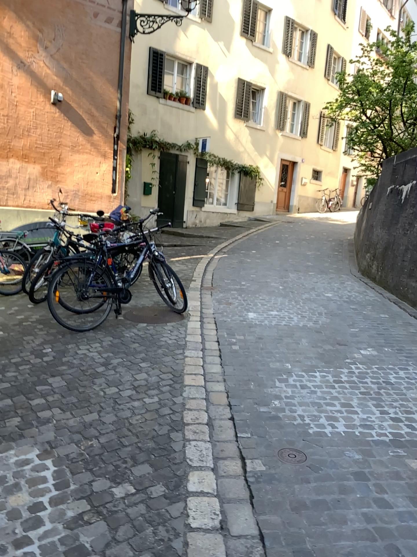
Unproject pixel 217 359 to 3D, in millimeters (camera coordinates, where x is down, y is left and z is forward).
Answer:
(705, -67, 4004)

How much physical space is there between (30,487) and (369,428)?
1998mm

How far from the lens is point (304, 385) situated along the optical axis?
3.58 m

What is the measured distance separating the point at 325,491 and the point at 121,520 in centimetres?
100

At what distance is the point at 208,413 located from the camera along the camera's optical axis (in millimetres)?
3029

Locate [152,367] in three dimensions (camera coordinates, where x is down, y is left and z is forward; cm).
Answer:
(72, 45, 369)

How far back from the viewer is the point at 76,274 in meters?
4.77

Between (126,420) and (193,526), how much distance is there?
3.29 feet

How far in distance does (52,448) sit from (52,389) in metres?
0.81

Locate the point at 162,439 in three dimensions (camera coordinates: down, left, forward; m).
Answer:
(0.91, 0.26, 2.62)

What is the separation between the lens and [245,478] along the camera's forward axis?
7.77 feet

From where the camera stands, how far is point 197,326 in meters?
4.84

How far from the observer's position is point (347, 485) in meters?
2.36

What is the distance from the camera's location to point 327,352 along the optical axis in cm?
433

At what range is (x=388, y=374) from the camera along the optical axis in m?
3.84

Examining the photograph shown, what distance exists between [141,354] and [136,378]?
0.51 m

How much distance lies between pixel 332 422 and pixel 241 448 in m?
0.72

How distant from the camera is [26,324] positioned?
15.7 feet
